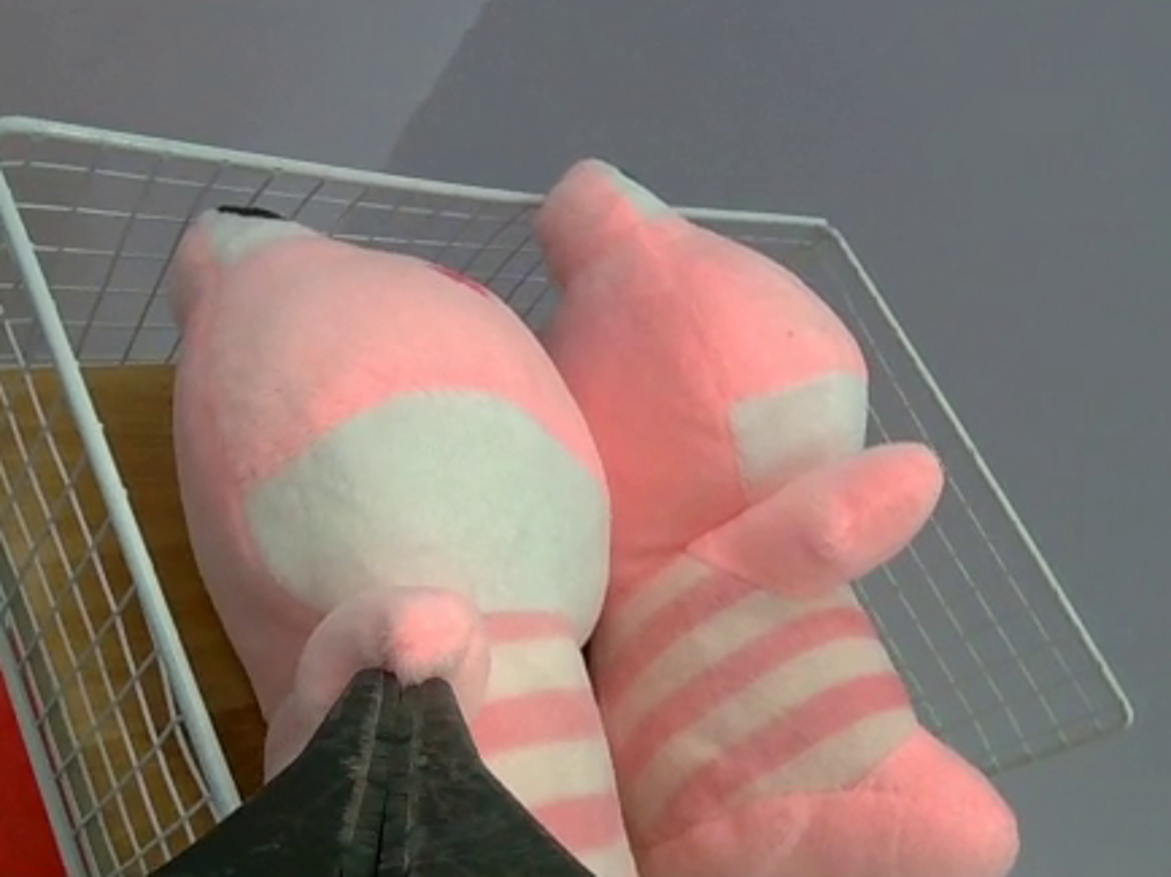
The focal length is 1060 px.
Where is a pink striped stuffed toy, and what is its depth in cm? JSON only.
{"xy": [392, 481], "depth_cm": 17.3}
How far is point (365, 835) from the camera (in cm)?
8.9
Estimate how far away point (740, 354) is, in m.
0.230
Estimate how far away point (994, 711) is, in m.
0.365
